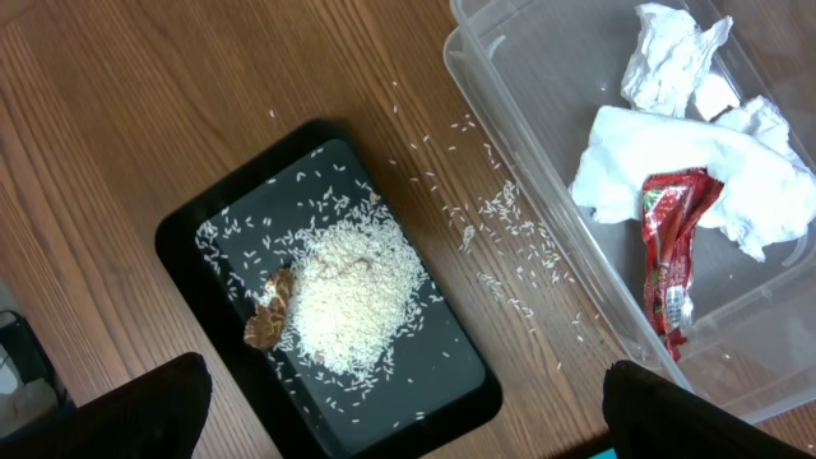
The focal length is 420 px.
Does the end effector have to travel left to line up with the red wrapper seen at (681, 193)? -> No
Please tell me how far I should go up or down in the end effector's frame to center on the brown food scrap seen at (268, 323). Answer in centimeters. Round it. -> Down 15 cm
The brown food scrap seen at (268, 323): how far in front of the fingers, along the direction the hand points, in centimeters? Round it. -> 21 cm
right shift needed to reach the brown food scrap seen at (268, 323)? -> No
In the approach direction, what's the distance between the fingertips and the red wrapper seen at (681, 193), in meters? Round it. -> 0.21 m
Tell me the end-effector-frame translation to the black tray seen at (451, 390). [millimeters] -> Right 37 mm / down 211 mm / forward 191 mm
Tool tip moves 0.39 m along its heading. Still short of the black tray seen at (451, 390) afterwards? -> No
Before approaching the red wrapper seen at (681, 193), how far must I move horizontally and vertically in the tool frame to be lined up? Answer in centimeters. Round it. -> Right 20 cm / down 3 cm
